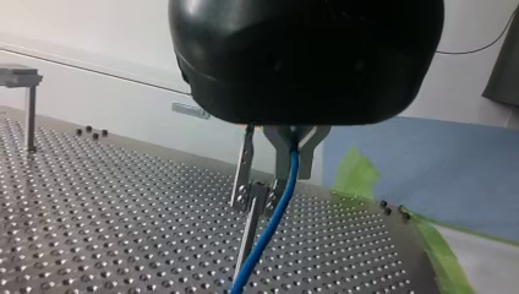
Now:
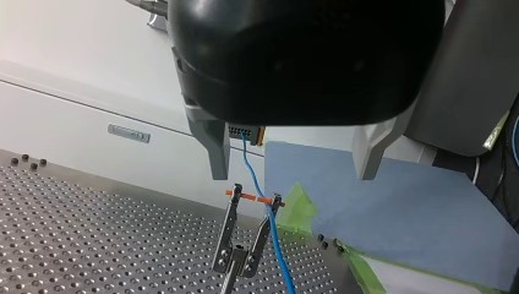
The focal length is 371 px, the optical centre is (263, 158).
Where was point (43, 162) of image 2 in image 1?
[104, 132]
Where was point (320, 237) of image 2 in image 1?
[382, 203]
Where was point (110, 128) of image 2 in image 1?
[174, 106]
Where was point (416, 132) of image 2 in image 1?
[500, 94]
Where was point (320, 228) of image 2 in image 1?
[384, 197]
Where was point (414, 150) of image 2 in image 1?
[499, 113]
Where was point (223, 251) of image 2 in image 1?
[241, 187]
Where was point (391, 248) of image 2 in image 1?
[468, 217]
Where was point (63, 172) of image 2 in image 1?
[122, 140]
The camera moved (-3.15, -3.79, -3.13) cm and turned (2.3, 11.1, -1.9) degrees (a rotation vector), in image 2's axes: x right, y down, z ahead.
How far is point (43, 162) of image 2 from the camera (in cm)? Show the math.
In image 1: (104, 132)
Lens distortion: small
With the camera's turn undone = (104, 132) rotated by (-2.3, -11.1, 1.9) degrees = (11, 138)
Shift in x = 11 - 43 = -32 px
Pixels from centre = 11 - 263 = -252 px
Depth = (focal length · move right - pixels from centre · move ahead) / shift = (371 · (-3.15) - (-252) · (-3.13)) / (-32) = (-1168.65 - 788.76) / (-32) = -1957.41 / (-32) = 61.2 cm
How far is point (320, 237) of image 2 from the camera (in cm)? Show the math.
In image 1: (382, 203)
Lens distortion: small
With the camera's turn undone = (382, 203) rotated by (-2.3, -11.1, 1.9) degrees = (305, 219)
Shift in y = 219 - 237 = -18 px
Pixels from centre = 219 - 158 = 61 px
Depth = (focal length · move down - pixels from centre · move ahead) / shift = (371 · (-3.79) - 61 · (-3.13)) / (-18) = (-1406.09 - (-190.93)) / (-18) = -1215.16 / (-18) = 67.5 cm
